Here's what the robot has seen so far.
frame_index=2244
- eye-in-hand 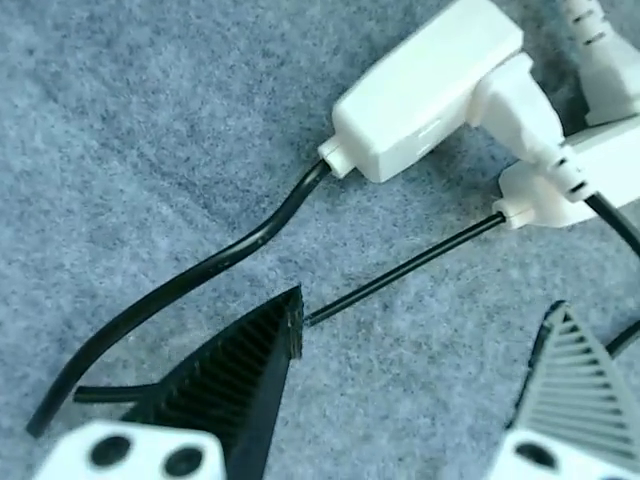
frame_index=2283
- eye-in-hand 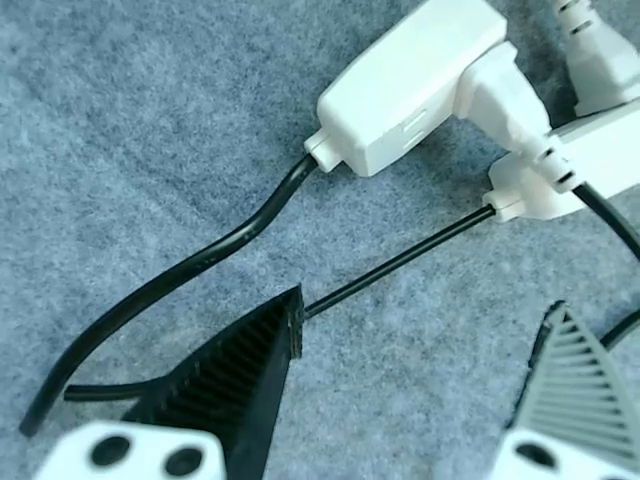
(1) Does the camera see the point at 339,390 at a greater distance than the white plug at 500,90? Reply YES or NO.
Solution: YES
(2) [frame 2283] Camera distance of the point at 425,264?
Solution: Roughly 5.7 in from the viewpoint.
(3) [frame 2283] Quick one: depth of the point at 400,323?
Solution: I'd say 5.8 in.
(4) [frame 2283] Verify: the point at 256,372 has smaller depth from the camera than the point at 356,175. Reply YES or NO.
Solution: YES
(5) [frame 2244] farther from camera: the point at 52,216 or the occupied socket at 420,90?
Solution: The point at 52,216, by depth.
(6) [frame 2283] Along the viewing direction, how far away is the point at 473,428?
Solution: About 6.1 in.
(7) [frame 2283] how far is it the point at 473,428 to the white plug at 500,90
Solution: Just about 4.3 in.
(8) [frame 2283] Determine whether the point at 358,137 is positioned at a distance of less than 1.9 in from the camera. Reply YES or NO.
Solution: NO
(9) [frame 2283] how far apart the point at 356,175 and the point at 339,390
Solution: Best guess: 2.7 in.
